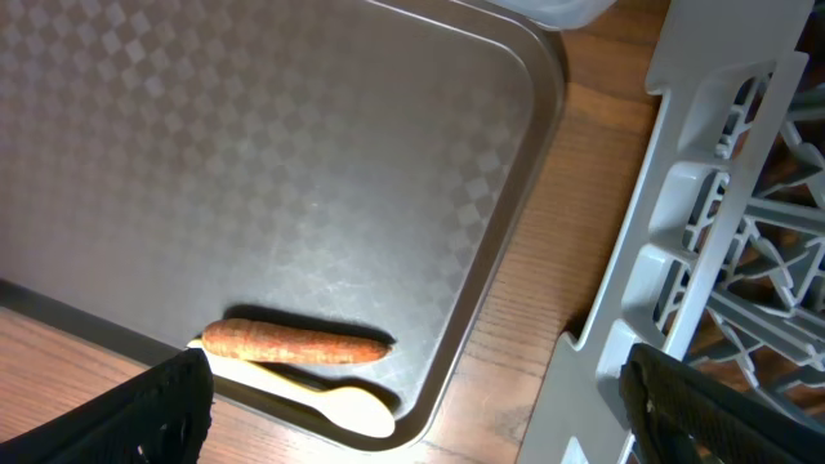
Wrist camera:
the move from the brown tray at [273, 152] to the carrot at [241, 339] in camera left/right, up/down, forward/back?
2.2 cm to the left, 12.3 cm down and 0.2 cm forward
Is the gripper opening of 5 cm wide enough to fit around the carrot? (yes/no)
yes
